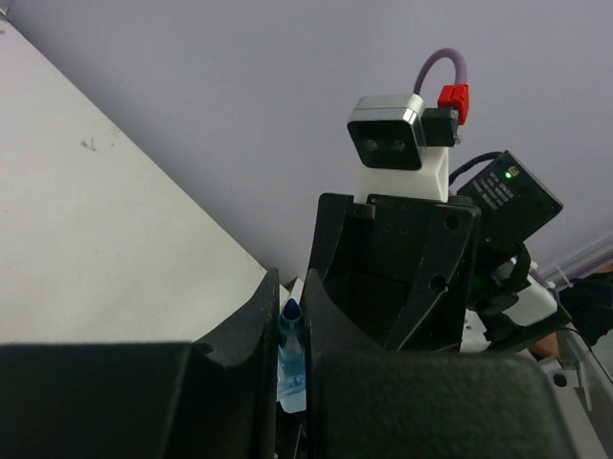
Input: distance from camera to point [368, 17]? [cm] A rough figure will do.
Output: 59 centimeters
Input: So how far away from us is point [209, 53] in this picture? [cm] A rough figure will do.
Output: 65 centimeters
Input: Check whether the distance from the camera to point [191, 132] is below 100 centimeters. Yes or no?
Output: yes
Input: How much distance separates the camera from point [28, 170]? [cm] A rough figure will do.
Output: 48 centimeters
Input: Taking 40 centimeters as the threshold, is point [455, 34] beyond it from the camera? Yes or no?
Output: yes
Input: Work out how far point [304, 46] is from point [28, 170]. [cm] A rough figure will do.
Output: 45 centimeters
